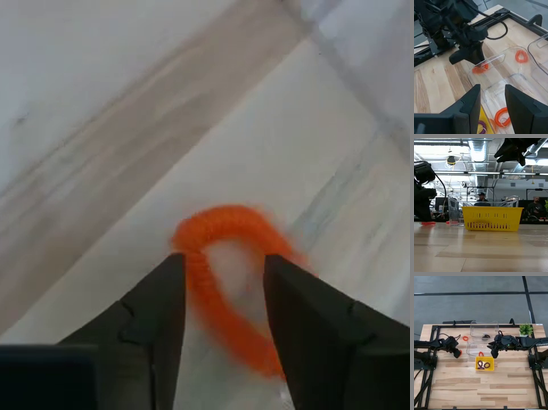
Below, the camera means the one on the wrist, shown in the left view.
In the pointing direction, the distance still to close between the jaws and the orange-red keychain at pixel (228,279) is 10 mm.
